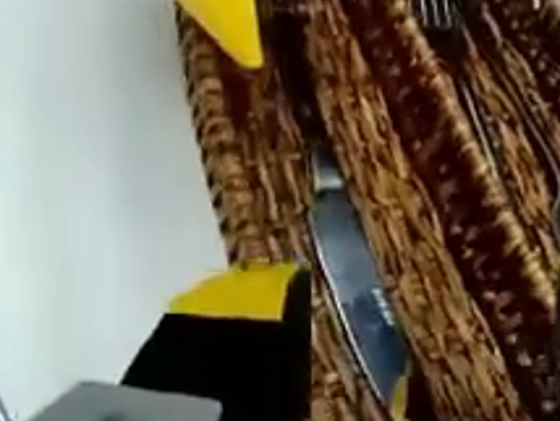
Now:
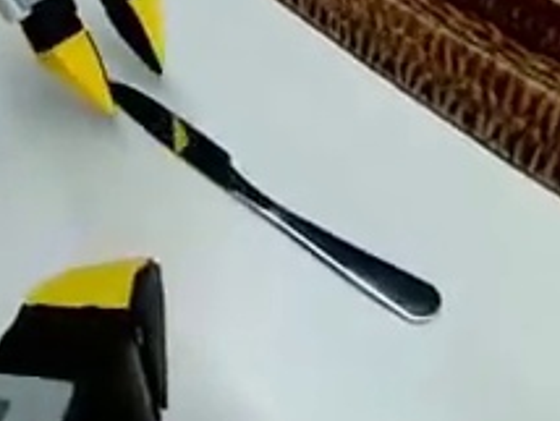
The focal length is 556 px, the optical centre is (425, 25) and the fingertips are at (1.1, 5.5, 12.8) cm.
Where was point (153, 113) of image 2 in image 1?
out of view
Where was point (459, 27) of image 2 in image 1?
[384, 196]
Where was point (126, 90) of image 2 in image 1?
out of view
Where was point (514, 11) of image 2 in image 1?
[468, 229]
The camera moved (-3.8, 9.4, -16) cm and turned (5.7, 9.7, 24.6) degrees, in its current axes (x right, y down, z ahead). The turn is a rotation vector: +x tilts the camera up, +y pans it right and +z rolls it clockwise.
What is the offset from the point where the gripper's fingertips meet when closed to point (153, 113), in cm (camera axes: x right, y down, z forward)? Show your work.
In image 1: out of view, so can't triangulate
Estimated depth ≈ 27.4 cm
Right of the camera ≈ -14.9 cm
Down from the camera ≈ 4.8 cm
Offset = (right, down, depth) - fingertips = (-14.9, 4.8, 27.4) - (1.1, 5.5, 12.8) = (-16.0, -0.7, 14.6) cm
Would the fingertips close on that exact spot? no
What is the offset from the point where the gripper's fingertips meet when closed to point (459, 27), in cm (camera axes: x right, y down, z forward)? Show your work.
In image 1: (384, 196)
Lens distortion: small
Without the rotation = (384, 196) rotated by (-5.7, -9.7, -24.6) degrees = (379, 283)
Parallax in y = 283 - 27 = 256 px
Pixels from centre = 283 - 25 = 258 px
Depth = (focal length * move down - pixels from centre * move ahead) / parallax = (556 * 9.4 - 258 * (-16)) / 256 = (5226.4 - (-4128)) / 256 = 9354.4 / 256 = 36.5 cm
Right of the camera = (x - centre x) * depth / focal length = (459 - 425) * 36.5 / 556 = 2.2 cm
Down from the camera = (y - centre y) * depth / focal length = (27 - 25) * 36.5 / 556 = 0.1 cm
Offset = (right, down, depth) - fingertips = (2.2, 0.1, 36.5) - (1.1, 5.5, 12.8) = (1.1, -5.4, 23.7) cm
Would the fingertips close on that exact spot? no
